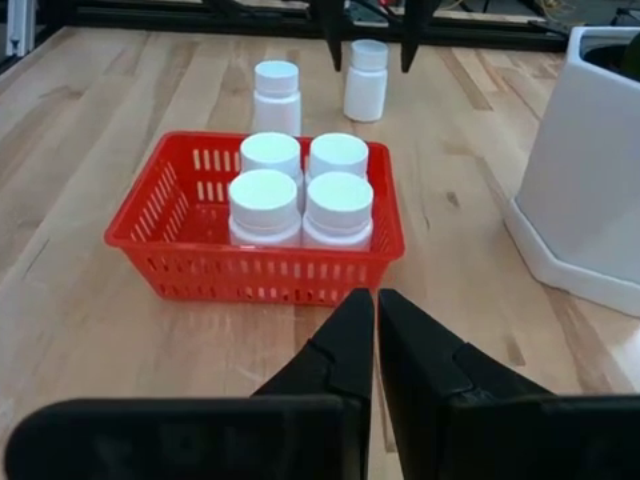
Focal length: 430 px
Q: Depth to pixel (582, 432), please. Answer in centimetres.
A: 3.3 centimetres
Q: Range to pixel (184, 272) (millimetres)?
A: 238 millimetres
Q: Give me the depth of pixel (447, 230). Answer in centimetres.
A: 32.6 centimetres
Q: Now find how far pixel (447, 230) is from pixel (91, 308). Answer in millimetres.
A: 245 millimetres
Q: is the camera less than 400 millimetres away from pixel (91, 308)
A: Yes
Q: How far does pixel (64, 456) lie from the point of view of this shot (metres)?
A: 0.035 metres
